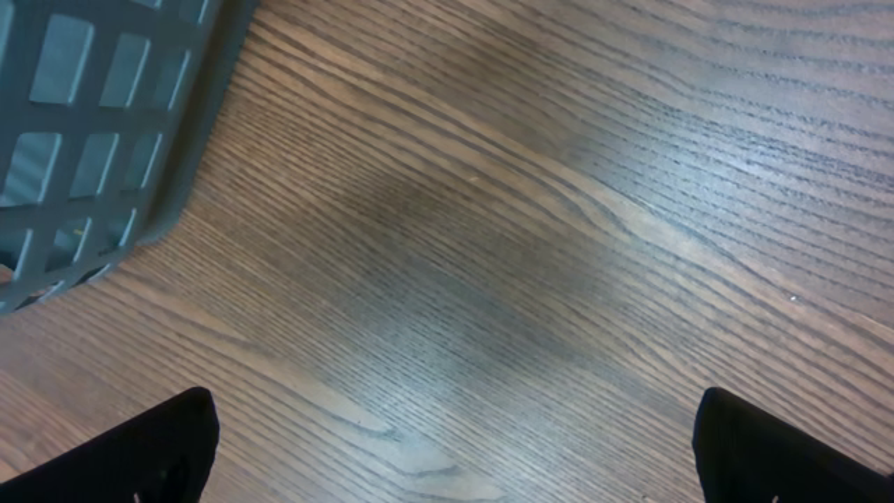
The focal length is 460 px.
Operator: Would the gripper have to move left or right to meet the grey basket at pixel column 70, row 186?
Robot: left
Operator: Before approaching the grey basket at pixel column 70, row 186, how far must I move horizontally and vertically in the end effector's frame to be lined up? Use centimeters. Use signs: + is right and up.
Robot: [-13.7, 2.2]
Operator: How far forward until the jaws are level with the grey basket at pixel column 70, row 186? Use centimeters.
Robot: 8.5
